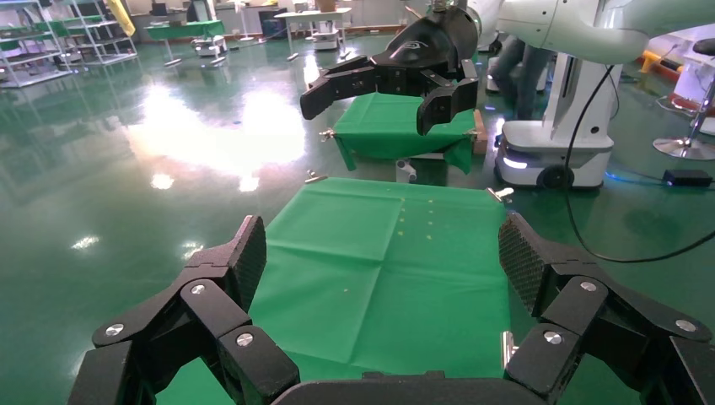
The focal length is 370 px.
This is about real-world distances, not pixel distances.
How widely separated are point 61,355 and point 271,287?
1203 mm

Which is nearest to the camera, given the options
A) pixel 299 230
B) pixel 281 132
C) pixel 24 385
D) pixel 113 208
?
pixel 299 230

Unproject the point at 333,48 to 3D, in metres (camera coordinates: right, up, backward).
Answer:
(-0.397, 2.522, -5.820)

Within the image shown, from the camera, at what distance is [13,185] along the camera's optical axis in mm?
2412

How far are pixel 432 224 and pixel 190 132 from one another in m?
2.824

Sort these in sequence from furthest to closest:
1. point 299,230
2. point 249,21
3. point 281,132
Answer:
point 249,21
point 281,132
point 299,230

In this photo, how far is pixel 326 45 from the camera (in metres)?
5.806

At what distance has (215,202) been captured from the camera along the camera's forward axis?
2226 millimetres

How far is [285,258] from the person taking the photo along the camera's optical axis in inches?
30.96

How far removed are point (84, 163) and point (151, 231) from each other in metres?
1.207

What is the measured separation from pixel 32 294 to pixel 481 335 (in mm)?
1931

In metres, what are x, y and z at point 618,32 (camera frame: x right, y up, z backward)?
(0.343, 0.230, -0.479)

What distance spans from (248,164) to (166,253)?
974 millimetres

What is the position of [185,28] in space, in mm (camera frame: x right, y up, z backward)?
(-2561, 2655, -5404)

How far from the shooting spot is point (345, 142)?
4.765 feet

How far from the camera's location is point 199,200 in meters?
2.249

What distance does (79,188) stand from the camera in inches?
93.26

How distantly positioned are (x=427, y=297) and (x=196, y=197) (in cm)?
195.0

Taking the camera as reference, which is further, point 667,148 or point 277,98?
point 277,98

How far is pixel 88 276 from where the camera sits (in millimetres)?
1702

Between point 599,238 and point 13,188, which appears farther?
point 13,188

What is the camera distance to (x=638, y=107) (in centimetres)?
317.4

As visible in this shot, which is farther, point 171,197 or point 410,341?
point 171,197
